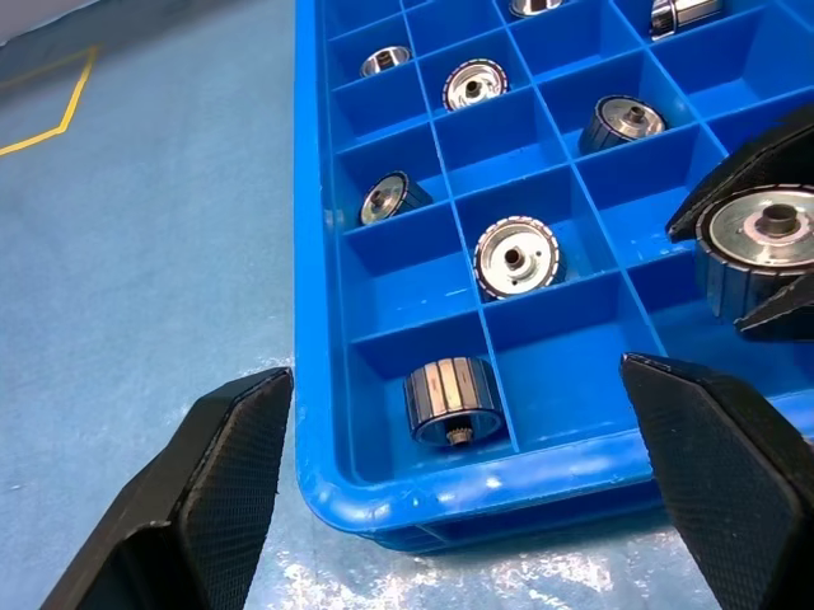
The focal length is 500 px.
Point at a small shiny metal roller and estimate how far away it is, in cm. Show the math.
Position in the image: (476, 81)
Edge pixels: (442, 92), (503, 72)
Size in pixels = sqrt((503 - 442)**2 + (92 - 72)**2) = 64 px
Physical size ~ 3.2 cm
Depth = focal length * physical size / size in pixels = 500 * 3.2 / 64 = 25.0 cm
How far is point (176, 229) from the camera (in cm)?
31.3
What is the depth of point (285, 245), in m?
0.279
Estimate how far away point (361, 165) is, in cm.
24.9
